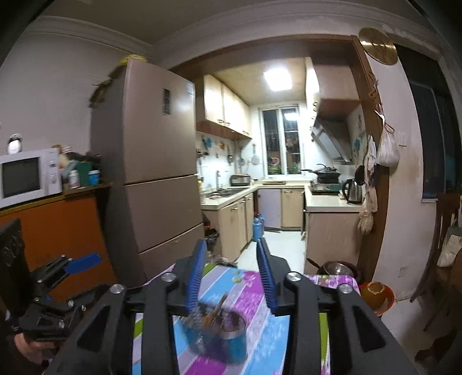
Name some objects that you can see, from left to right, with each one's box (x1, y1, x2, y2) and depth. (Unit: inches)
large brown refrigerator: [90, 59, 204, 287]; 30.6 in
blue utensil container: [182, 303, 247, 364]; 9.6 in
silver toaster: [230, 174, 251, 186]; 120.7 in
blue utensil container: [253, 218, 263, 242]; 103.3 in
metal pot: [301, 164, 341, 183]; 68.7 in
metal pot: [307, 258, 363, 285]; 47.1 in
range hood: [312, 116, 352, 164]; 63.5 in
electric kettle: [342, 179, 362, 204]; 49.6 in
white plastic bag: [357, 208, 374, 235]; 38.3 in

